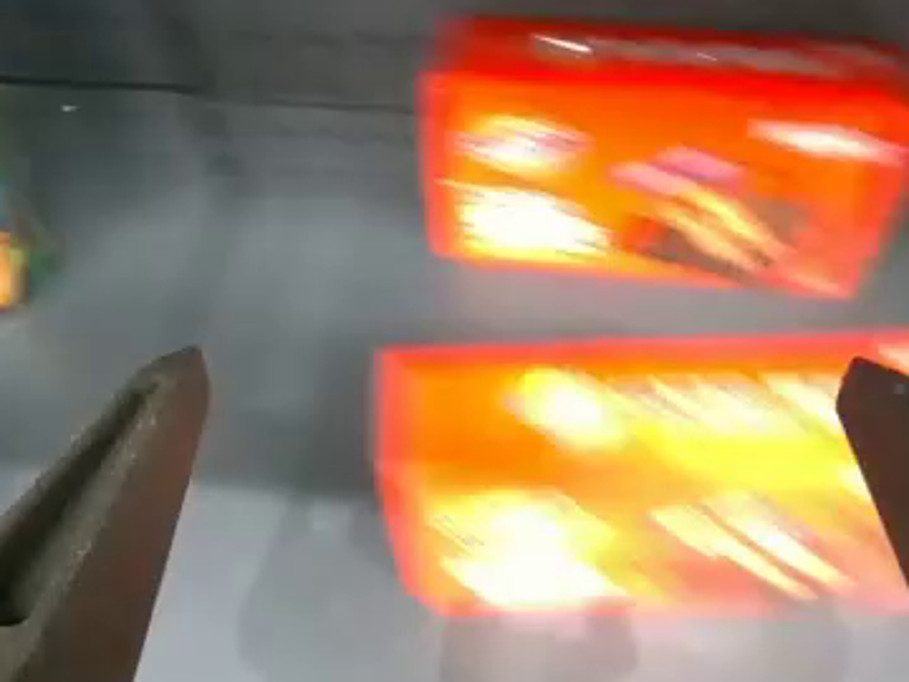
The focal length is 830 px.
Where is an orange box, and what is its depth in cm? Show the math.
Pixel: (652, 152)
Edges: (669, 276), (687, 31)
Apparent size = sqrt((687 - 669)**2 + (276 - 31)**2) = 246 px
Actual size ~ 11.2 cm
Depth = focal length * actual size / apparent size = 830 * 11.2 / 246 = 37.8 cm
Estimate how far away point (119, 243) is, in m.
0.43
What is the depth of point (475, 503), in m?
0.26
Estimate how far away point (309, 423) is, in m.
0.37
